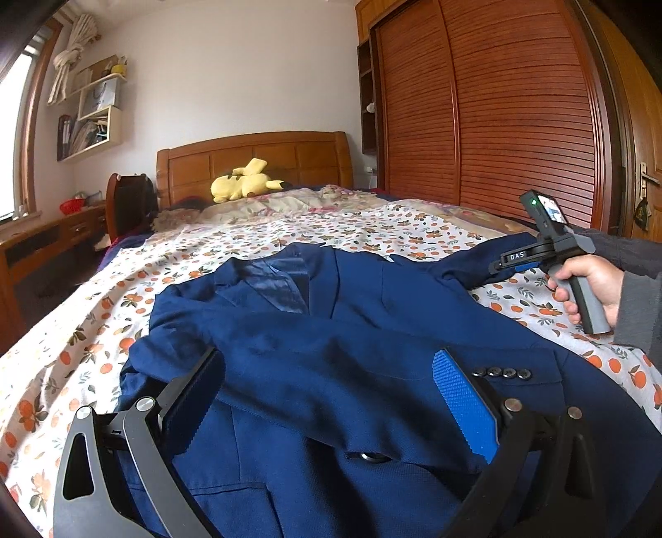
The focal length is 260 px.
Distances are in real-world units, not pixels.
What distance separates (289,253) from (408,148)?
1.235 meters

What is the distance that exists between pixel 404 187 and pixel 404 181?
3.5 cm

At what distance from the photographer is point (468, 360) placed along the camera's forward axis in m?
0.206

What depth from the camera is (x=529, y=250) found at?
0.854 feet

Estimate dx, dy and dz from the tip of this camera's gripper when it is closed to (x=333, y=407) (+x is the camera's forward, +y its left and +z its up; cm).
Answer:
(3.5, -0.3, -5.8)

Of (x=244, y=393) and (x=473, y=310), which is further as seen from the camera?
(x=473, y=310)

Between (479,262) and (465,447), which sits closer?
(465,447)

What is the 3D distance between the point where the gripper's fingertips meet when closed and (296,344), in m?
0.144

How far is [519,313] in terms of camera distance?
0.308 metres

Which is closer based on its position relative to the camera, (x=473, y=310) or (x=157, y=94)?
(x=473, y=310)

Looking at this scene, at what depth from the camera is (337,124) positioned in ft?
6.050

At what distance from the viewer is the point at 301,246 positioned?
505 mm

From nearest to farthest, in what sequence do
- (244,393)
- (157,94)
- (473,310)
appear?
(244,393)
(473,310)
(157,94)

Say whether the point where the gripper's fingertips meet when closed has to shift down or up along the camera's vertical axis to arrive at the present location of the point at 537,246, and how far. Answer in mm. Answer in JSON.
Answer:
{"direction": "up", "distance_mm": 76}

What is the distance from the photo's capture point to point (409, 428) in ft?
0.471

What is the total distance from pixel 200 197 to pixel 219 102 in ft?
2.613

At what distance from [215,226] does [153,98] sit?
57.75 inches

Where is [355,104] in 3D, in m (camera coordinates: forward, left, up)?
(1.820, -0.224, 1.492)

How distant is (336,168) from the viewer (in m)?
1.869

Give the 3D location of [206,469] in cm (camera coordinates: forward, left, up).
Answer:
(12.8, 8.8, -13.7)

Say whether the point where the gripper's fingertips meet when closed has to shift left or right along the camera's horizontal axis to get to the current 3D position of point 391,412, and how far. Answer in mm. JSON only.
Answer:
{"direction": "right", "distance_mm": 43}

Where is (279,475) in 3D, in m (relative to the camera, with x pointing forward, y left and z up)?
(0.124, 0.032, -0.125)

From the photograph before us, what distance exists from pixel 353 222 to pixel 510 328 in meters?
0.725

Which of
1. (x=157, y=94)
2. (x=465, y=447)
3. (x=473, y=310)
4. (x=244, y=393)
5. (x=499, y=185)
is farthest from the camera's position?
(x=157, y=94)

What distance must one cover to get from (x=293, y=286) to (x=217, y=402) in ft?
0.843

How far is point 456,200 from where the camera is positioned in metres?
1.073

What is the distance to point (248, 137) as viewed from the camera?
5.302ft
